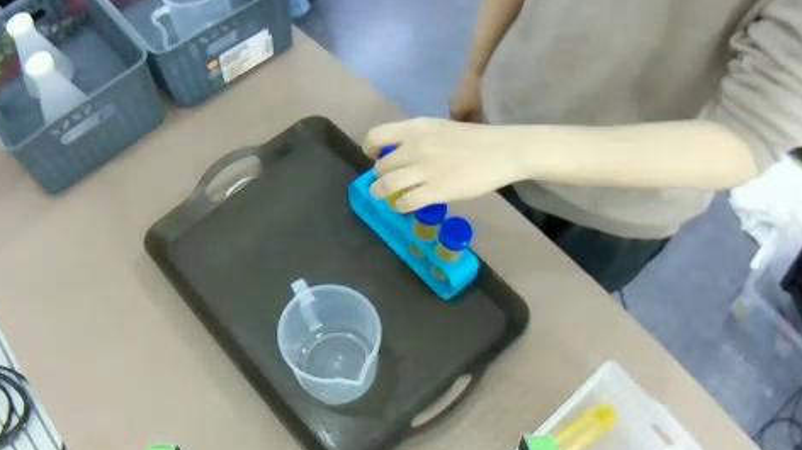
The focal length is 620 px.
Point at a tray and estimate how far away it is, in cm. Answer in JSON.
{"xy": [267, 221], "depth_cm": 75.0}
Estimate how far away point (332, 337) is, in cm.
67.8
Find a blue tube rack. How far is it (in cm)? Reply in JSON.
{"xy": [449, 277], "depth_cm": 65.1}
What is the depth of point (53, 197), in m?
0.792
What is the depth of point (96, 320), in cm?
71.2
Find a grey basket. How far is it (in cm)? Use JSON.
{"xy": [196, 68], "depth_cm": 78.3}
